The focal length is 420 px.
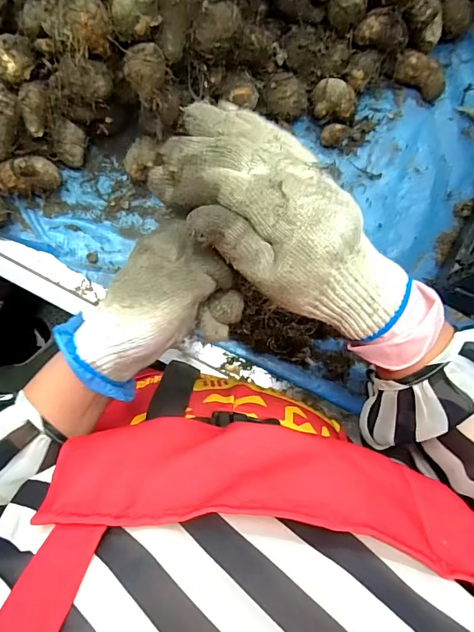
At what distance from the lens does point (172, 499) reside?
0.644 feet

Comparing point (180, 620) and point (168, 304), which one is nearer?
point (180, 620)

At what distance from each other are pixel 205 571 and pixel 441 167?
0.528 m

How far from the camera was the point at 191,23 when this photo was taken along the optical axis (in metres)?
0.413

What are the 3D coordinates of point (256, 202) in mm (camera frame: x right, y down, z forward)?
(10, -62, 240)

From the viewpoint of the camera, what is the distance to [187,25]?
41.3 centimetres

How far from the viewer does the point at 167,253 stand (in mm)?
282

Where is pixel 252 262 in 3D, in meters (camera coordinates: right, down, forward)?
(0.009, -0.031, 0.253)

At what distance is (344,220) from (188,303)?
106mm

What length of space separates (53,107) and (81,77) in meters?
0.073

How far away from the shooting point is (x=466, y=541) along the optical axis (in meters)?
0.206

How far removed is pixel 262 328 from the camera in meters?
0.473

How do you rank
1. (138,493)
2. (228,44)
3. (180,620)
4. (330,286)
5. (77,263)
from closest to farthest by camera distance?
(180,620) < (138,493) < (330,286) < (228,44) < (77,263)

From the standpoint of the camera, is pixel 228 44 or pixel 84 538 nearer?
pixel 84 538

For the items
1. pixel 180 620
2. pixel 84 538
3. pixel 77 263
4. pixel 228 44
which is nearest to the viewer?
pixel 180 620

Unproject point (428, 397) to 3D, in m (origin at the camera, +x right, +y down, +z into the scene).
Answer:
(0.120, 0.052, 0.271)

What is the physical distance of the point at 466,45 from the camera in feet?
1.801

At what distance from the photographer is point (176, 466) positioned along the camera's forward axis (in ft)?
0.716

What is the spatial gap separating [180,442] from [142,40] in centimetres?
36.1

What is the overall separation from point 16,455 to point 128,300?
0.435 feet

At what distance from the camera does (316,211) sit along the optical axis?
24.1 centimetres

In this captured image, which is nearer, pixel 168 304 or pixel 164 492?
pixel 164 492

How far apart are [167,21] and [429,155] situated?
1.088ft
